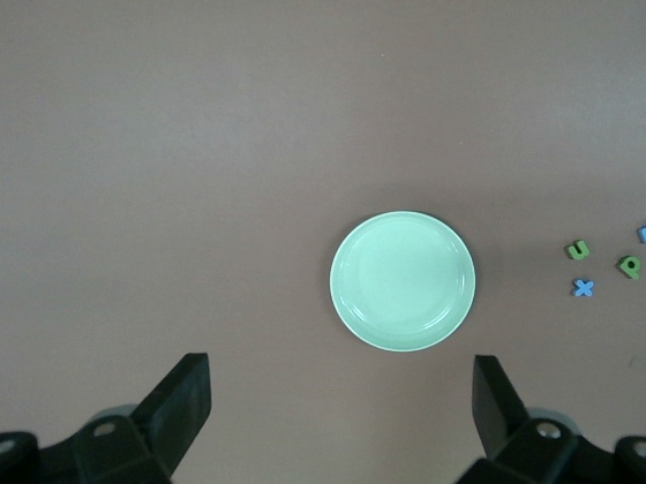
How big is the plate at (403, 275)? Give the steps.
Physical size ~ 19.9 cm
Opposite edges: (330, 281), (474, 281)
Apparent size = 474 - 330 = 144 px
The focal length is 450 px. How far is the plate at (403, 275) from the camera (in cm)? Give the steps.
Depth = focal length * physical size / apparent size = 450 * 19.9 / 144 = 62.2 cm
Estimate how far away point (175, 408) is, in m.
0.124
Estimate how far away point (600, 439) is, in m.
0.666
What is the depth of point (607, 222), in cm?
62.9
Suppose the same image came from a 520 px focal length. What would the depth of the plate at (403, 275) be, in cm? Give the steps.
Depth = focal length * physical size / apparent size = 520 * 19.9 / 144 = 71.9 cm
